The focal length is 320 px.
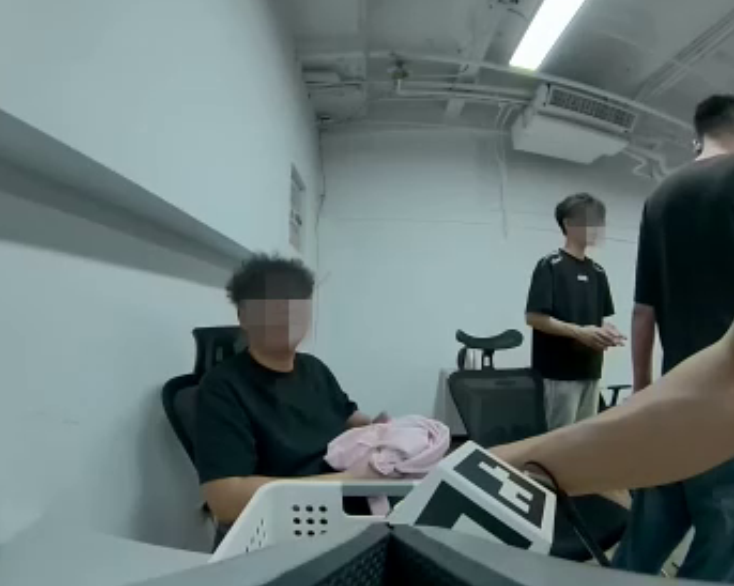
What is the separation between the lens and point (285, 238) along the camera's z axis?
1994mm

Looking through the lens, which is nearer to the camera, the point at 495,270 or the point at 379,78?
the point at 379,78

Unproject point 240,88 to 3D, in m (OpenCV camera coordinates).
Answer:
(-0.519, -0.871, 1.277)

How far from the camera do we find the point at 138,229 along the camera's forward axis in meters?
0.895

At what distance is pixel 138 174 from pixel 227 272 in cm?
82.4

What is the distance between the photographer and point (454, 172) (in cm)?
289.1

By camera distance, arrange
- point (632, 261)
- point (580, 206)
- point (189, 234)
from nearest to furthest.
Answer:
point (189, 234) → point (580, 206) → point (632, 261)

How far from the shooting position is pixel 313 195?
8.798 feet

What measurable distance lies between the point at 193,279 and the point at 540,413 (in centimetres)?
163.9

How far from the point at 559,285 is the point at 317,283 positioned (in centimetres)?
195.4

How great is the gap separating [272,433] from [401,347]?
85.19 inches

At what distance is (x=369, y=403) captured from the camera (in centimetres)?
276.2

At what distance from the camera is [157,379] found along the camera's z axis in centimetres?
91.8

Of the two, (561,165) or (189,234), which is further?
(561,165)

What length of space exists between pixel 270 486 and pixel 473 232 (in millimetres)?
2863

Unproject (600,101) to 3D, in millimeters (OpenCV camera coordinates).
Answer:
(1738, -1585, 2116)

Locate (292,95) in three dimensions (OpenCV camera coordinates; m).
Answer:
(-0.483, -1.303, 2.045)

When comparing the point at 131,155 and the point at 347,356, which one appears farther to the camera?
the point at 347,356

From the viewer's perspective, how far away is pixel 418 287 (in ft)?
9.275

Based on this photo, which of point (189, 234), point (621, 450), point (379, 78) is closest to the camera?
point (621, 450)

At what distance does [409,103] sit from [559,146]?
134.9 centimetres

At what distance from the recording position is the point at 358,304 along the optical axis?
2.828 metres

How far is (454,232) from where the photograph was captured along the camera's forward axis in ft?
9.367
